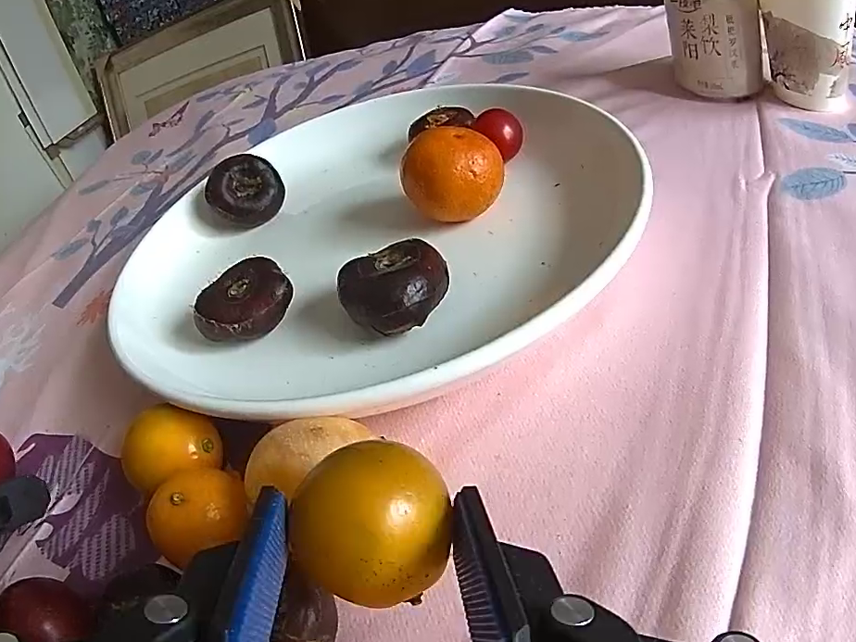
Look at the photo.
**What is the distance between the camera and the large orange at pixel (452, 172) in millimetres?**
234

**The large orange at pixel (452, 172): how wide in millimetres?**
46

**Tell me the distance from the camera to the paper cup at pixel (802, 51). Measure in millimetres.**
224

